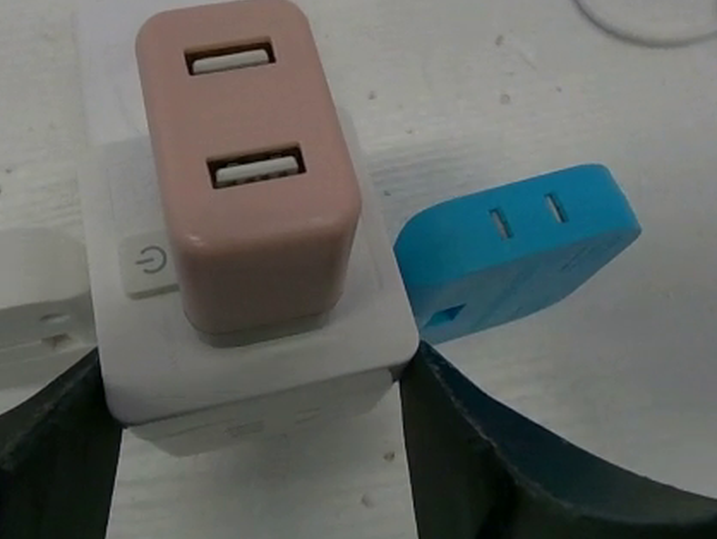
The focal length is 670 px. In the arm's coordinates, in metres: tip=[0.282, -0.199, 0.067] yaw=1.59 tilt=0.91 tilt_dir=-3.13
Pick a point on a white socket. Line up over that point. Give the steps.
White socket: pixel (261, 371)
Where the gripper would land: (269, 353)
Error right in the image ≈ -0.001 m
Error up in the image ≈ -0.001 m
Image right, in the arm's axes = (cos(yaw), sin(yaw)) = (cos(1.59), sin(1.59)) = (-0.019, 1.000)
Image up, in the arm's axes = (-sin(yaw), cos(yaw)) = (-1.000, -0.019)
Move = error right * image right + error up * image up = -0.001 * (-0.019, 1.000) + (-0.001) * (-1.000, -0.019) = (0.001, -0.001) m
Goal = tip + move = (0.282, -0.199) + (0.001, -0.001) = (0.283, -0.200) m
Length of the move = sqrt(0.001^2 + (-0.001)^2) = 0.001 m
Already lined up (within 0.02 m)? 0.001 < 0.02, so yes
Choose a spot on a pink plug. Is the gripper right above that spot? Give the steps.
Pink plug: pixel (253, 169)
Where the gripper would land: (269, 353)
Error right in the image ≈ 0.000 m
Error up in the image ≈ 0.030 m
Image right, in the arm's axes = (cos(yaw), sin(yaw)) = (cos(1.59), sin(1.59)) = (-0.019, 1.000)
Image up, in the arm's axes = (-sin(yaw), cos(yaw)) = (-1.000, -0.019)
Move = error right * image right + error up * image up = 0.000 * (-0.019, 1.000) + 0.030 * (-1.000, -0.019) = (-0.030, -0.001) m
Goal = tip + move = (0.282, -0.199) + (-0.030, -0.001) = (0.252, -0.200) m
Length of the move = sqrt((-0.030)^2 + (-0.001)^2) = 0.030 m
Lined up (within 0.02 m)? 0.030 >= 0.02, so no
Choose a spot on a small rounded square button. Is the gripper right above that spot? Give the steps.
Small rounded square button: pixel (127, 285)
Where the gripper would land: (269, 353)
Error right in the image ≈ -0.025 m
Error up in the image ≈ 0.014 m
Image right, in the arm's axes = (cos(yaw), sin(yaw)) = (cos(1.59), sin(1.59)) = (-0.019, 1.000)
Image up, in the arm's axes = (-sin(yaw), cos(yaw)) = (-1.000, -0.019)
Move = error right * image right + error up * image up = -0.025 * (-0.019, 1.000) + 0.014 * (-1.000, -0.019) = (-0.014, -0.025) m
Goal = tip + move = (0.282, -0.199) + (-0.014, -0.025) = (0.268, -0.224) m
Length of the move = sqrt((-0.014)^2 + (-0.025)^2) = 0.029 m
Lined up (within 0.02 m)? 0.029 >= 0.02, so no
